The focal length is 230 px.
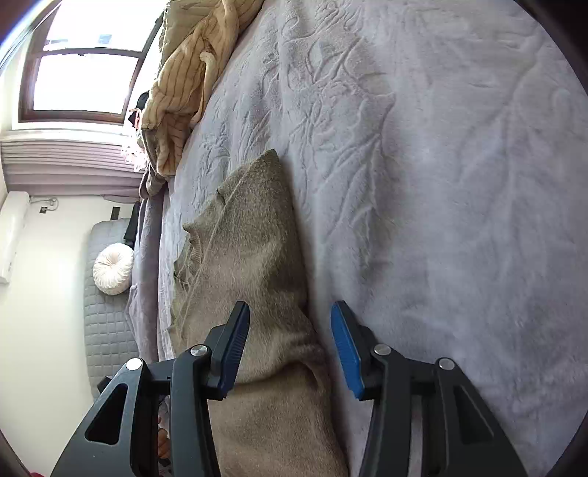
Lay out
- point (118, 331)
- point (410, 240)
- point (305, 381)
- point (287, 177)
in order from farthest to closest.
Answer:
point (118, 331), point (287, 177), point (305, 381), point (410, 240)

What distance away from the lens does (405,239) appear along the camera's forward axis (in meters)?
0.09

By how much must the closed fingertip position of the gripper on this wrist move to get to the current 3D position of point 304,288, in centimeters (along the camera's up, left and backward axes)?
(1.4, -0.8, -0.2)

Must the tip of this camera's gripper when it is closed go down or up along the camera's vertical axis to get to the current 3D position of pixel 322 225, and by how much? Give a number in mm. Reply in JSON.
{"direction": "up", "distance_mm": 50}

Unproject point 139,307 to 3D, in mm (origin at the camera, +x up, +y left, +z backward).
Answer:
(-196, 516, -641)

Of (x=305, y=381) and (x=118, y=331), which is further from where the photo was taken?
(x=118, y=331)

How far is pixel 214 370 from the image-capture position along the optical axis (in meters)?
0.07

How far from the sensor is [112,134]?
49.22 inches

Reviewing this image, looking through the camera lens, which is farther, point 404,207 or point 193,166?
point 193,166

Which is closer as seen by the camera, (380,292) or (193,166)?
(380,292)

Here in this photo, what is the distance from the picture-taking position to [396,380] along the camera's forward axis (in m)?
0.06

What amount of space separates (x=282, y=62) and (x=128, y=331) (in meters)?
1.56

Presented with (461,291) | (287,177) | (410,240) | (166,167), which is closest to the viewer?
(461,291)

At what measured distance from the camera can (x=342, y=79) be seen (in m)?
0.10

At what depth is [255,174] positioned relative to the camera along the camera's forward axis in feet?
0.51

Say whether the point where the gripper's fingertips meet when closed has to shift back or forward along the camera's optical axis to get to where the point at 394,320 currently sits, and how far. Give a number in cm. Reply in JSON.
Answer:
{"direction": "back", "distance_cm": 4.3}

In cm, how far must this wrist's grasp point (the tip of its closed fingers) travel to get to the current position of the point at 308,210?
6.1

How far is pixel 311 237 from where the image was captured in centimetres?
13.0

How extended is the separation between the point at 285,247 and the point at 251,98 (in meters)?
0.16

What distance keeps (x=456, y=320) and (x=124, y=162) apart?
2153mm

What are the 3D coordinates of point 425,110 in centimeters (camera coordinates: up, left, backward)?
(5.8, -5.7, -6.8)

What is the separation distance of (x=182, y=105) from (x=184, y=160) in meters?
0.12

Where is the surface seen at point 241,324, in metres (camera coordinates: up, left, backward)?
(-0.034, 0.022, -0.098)

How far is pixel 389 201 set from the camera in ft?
0.30

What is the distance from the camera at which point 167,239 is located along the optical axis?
495mm

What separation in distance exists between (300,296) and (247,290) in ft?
0.14
